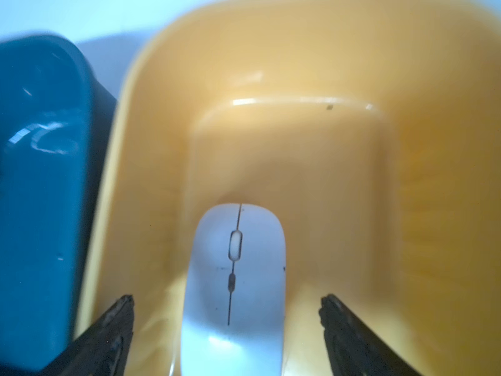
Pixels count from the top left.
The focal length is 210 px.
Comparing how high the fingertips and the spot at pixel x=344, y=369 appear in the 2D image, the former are higher.
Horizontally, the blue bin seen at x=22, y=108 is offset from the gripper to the left.
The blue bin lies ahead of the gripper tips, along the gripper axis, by 11 centimetres.
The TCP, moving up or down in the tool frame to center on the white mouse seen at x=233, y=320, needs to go 2 centimetres down.
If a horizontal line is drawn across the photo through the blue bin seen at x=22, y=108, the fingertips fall below it.
